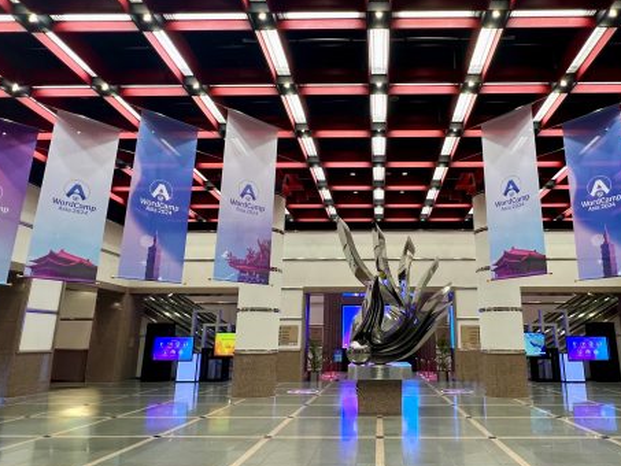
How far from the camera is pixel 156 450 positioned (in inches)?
255

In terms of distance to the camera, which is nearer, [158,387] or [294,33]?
[294,33]

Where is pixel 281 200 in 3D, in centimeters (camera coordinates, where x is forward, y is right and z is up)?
(1467, -80, 108)

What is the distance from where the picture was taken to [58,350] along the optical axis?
1832 centimetres

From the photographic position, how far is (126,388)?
16.0 meters

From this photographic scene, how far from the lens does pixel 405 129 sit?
10.2 metres

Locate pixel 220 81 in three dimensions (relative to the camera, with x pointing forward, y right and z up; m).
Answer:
(8.96, -1.71, 3.06)

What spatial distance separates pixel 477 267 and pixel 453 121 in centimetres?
590

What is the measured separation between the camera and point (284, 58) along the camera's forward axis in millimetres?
8006

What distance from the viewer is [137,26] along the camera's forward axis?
7499 millimetres

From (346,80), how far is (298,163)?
4.30 meters

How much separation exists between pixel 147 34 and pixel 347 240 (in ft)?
16.8

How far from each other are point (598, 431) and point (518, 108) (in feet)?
20.9

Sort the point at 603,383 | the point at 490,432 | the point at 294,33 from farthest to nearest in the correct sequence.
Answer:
the point at 603,383 > the point at 294,33 > the point at 490,432

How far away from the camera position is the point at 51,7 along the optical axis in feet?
24.2

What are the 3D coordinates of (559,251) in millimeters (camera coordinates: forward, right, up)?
(16437, 10900, -804)

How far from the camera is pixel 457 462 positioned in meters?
5.09

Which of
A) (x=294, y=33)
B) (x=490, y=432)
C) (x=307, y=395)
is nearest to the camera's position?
(x=490, y=432)

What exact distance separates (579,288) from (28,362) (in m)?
19.6

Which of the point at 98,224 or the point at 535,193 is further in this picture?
the point at 98,224

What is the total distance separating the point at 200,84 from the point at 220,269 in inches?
149

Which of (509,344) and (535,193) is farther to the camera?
(509,344)

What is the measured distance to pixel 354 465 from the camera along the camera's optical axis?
5.19 m
